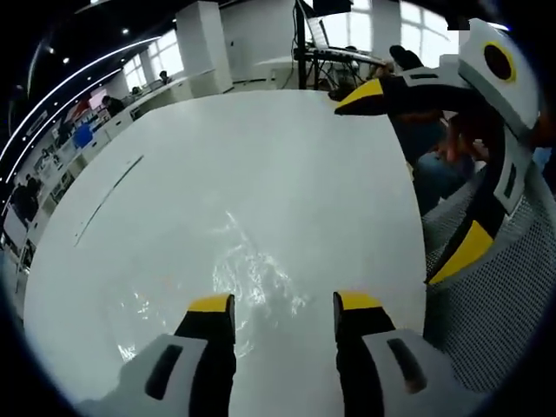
what is distance of the point at (x=167, y=162) to the camera That's 32.6 centimeters.
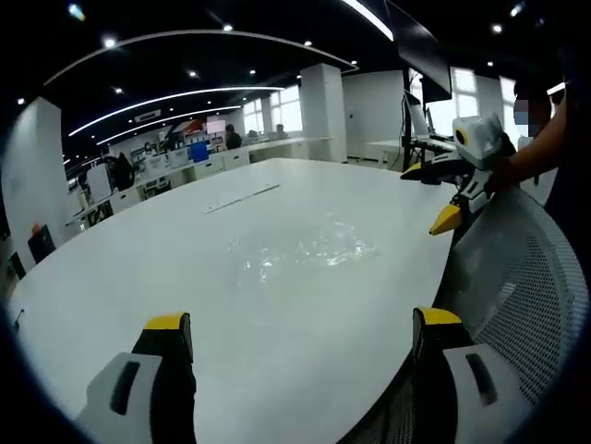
what is distance of the point at (x=261, y=351) to the camera That's 18.2 centimeters.
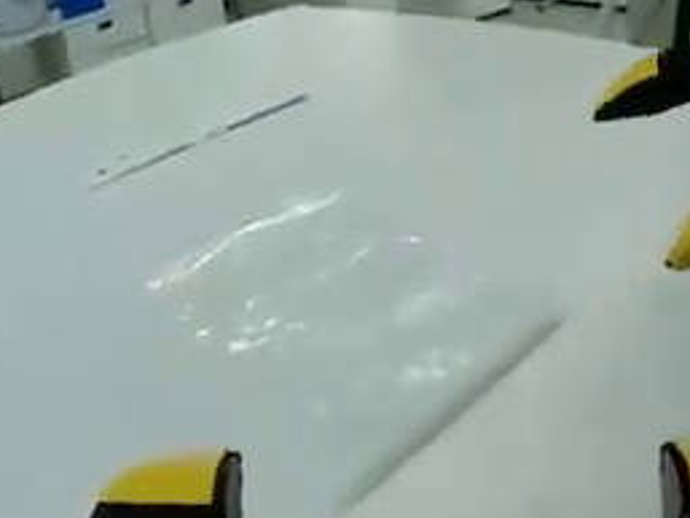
what is distance of the point at (x=17, y=256) to the camera That's 46.8 centimeters.
